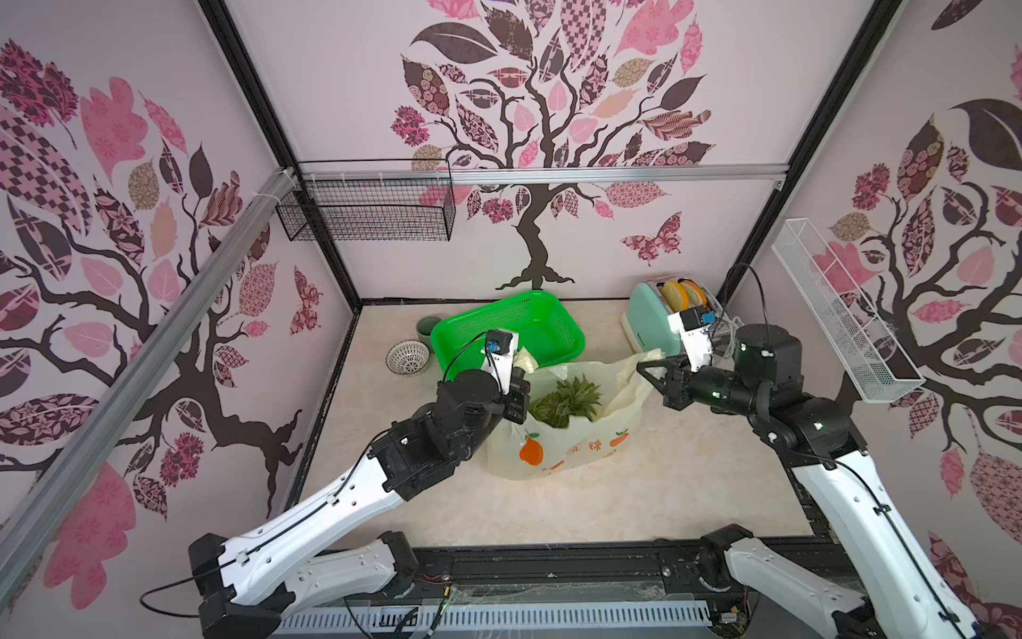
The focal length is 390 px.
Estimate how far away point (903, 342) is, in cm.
68.7
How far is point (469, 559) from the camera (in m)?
0.783
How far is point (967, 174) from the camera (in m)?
0.586
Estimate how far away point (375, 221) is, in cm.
95.3
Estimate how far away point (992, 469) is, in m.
0.560
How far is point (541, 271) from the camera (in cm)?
120.4
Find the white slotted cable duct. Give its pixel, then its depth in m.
(331, 622), 0.709 m
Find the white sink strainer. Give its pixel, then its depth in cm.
(405, 357), 106.8 cm
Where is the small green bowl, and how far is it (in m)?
(425, 326), 1.080 m
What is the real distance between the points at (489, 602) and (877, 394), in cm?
81.8
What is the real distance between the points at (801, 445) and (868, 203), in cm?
61.5
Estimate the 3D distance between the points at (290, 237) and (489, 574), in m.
0.839
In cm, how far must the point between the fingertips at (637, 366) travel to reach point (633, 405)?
7.3
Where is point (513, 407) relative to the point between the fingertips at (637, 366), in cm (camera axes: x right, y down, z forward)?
-20.7, 5.6, -7.1
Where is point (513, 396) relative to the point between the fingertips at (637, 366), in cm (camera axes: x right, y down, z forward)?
-20.7, 3.7, -8.4
